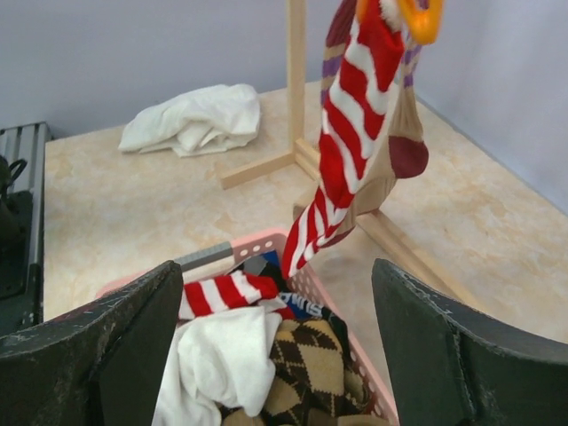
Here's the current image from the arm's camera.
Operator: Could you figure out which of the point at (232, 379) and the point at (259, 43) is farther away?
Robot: The point at (259, 43).
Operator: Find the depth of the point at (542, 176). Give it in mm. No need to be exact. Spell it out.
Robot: Five hundred ninety-six millimetres.
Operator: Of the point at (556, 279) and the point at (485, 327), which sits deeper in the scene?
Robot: The point at (556, 279).
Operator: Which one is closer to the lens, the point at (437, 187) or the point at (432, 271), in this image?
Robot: The point at (432, 271).
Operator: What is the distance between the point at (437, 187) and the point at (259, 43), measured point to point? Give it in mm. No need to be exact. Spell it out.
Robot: Four hundred sixty-seven millimetres.
